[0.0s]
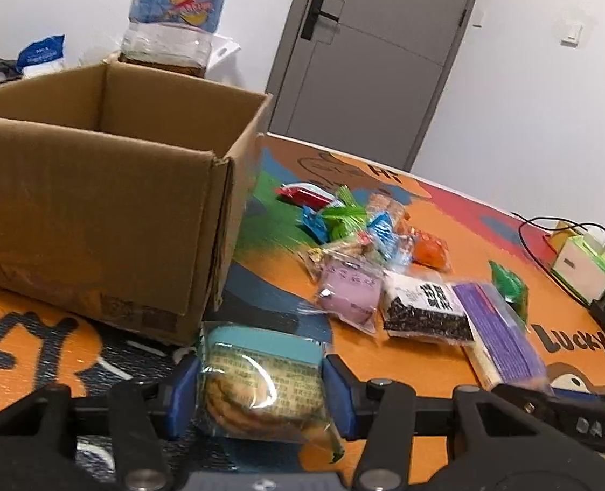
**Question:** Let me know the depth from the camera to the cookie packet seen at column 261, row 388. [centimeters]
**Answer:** 13.1

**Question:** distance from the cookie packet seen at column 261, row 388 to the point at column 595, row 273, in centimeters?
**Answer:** 53.1

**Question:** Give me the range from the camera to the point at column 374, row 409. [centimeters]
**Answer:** 9.9

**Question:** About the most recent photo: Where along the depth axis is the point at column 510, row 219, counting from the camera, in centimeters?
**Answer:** 67.6

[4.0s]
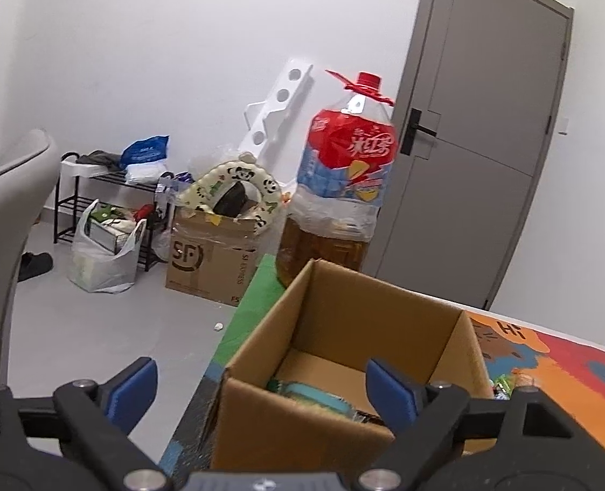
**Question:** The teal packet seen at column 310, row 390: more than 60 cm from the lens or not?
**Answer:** no

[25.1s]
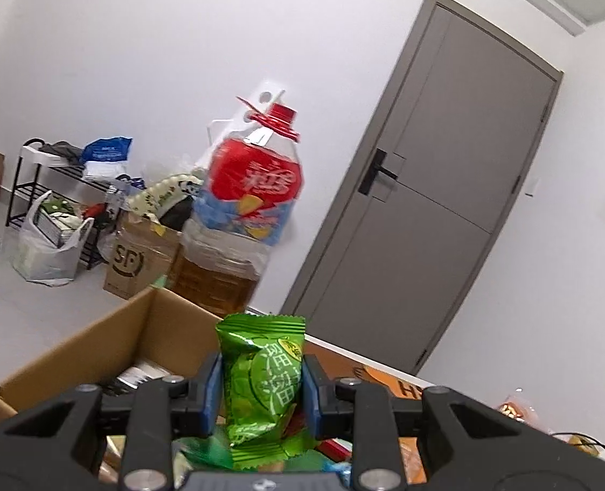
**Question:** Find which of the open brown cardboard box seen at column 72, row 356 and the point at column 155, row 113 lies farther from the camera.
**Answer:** point at column 155, row 113

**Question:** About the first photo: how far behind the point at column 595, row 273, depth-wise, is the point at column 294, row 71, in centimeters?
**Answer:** 136.9

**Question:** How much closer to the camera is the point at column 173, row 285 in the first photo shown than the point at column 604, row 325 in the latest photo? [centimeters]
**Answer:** 84.7

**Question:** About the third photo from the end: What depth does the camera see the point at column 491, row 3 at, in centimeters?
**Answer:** 153.2

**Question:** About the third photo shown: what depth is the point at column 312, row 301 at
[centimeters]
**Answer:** 207.1

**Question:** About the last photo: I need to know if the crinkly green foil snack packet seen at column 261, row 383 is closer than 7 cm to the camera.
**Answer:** no

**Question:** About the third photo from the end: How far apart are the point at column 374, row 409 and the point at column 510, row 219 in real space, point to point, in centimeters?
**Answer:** 69.2

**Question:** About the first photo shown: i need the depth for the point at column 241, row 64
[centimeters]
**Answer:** 176.8

